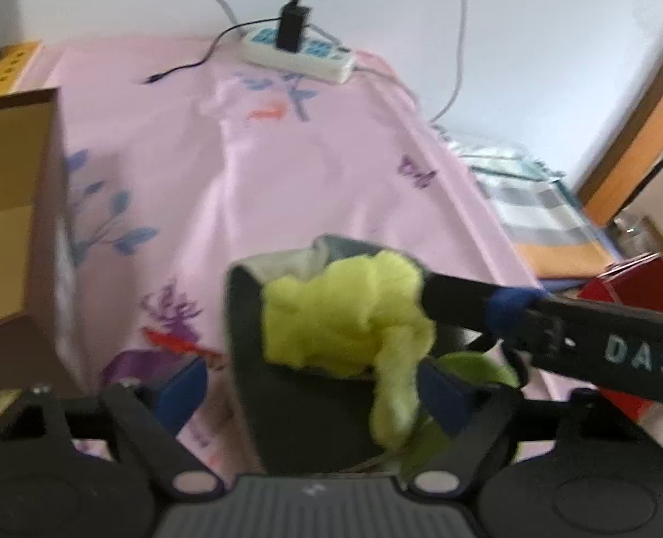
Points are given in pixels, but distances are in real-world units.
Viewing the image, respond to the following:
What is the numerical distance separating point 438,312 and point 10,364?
7.80 inches

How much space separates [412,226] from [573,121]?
918mm

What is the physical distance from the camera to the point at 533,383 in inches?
12.21

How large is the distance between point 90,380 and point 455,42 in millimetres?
807

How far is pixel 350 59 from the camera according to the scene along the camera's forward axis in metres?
0.554

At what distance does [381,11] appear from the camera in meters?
0.608

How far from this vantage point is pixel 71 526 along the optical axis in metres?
0.042

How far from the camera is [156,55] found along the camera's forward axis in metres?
0.494

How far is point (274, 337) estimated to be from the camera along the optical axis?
0.195 metres

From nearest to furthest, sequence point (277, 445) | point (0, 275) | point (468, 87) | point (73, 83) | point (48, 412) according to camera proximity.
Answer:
point (48, 412) < point (277, 445) < point (0, 275) < point (73, 83) < point (468, 87)

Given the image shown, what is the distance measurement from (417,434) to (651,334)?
112 millimetres

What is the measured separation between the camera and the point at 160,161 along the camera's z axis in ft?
1.185

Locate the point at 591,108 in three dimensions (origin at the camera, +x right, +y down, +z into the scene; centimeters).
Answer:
(75.2, -45.5, 94.3)

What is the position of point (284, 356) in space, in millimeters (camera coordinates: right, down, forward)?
(-22, 42, 194)

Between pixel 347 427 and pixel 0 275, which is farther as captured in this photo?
pixel 0 275

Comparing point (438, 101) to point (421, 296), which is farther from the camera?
point (438, 101)

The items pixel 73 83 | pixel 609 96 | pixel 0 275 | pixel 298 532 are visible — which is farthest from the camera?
pixel 609 96

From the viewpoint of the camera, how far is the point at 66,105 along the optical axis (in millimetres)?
380

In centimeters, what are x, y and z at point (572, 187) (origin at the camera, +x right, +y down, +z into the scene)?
(83.2, -27.6, 122.5)

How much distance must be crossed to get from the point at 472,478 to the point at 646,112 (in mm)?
1424

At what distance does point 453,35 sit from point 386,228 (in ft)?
1.781

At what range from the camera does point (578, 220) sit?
26.89 inches

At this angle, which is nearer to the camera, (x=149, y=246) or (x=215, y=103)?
(x=149, y=246)
